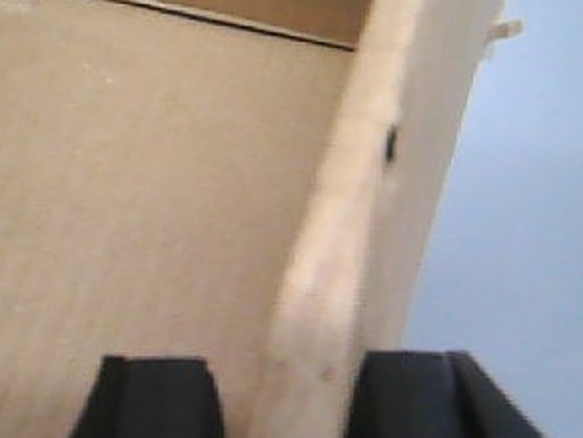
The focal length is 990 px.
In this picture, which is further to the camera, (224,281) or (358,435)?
(224,281)

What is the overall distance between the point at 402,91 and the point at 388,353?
0.091ft

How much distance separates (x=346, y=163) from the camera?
0.318 feet

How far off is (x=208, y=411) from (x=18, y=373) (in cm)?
20.5

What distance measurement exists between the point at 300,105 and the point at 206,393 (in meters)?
0.22

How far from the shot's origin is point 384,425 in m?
0.10

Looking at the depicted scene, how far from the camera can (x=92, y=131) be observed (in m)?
0.32

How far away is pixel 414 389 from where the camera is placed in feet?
0.33

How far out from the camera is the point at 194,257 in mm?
300

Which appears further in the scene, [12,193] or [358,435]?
[12,193]

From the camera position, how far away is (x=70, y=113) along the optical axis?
1.059 feet

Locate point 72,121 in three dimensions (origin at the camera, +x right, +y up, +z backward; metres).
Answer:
(-0.072, 0.032, -0.322)

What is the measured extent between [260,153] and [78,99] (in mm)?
65

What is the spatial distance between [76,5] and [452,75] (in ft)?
0.66

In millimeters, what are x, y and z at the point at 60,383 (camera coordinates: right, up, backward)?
(-66, -47, -288)

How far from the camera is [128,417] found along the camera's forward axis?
0.313ft

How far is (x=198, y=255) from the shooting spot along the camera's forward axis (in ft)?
0.98

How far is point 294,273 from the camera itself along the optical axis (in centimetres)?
9.2

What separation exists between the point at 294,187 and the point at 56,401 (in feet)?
0.31

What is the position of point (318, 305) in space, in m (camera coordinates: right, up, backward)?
(0.002, -0.008, -0.091)
